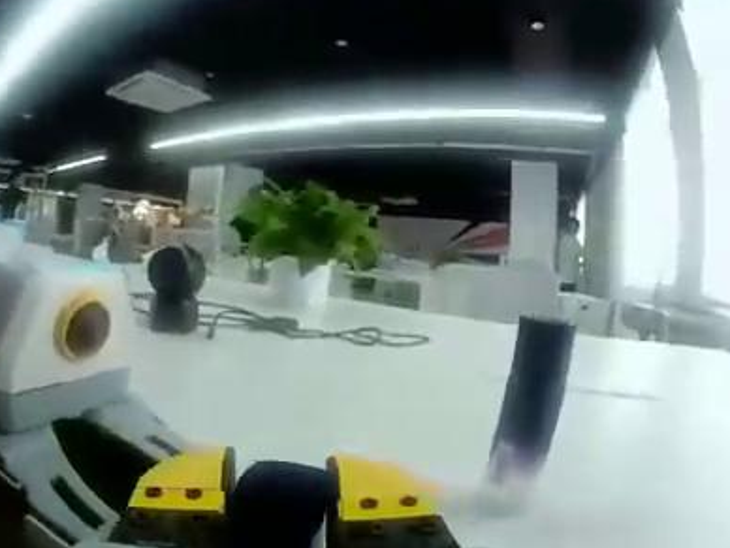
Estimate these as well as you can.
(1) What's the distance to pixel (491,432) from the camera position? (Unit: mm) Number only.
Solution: 347
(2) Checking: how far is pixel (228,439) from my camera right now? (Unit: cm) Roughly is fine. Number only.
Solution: 27
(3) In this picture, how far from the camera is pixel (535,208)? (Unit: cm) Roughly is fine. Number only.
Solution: 434
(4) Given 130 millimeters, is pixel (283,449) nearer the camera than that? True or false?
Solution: False.
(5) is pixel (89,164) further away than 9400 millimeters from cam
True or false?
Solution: False.
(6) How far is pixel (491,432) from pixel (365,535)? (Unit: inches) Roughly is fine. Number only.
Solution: 12
